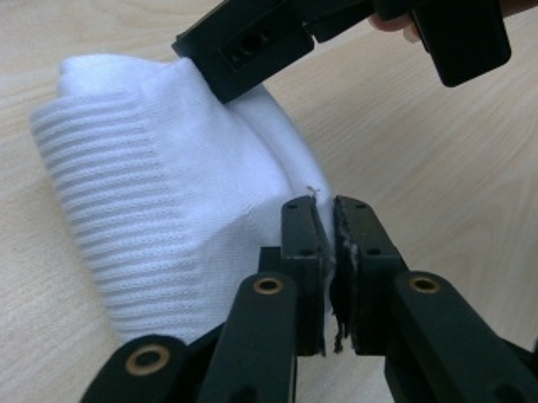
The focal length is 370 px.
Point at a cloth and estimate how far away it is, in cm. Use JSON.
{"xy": [157, 193], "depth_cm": 8.2}
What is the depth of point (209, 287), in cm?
8.0
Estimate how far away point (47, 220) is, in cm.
11.7
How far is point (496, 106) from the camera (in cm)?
24.4
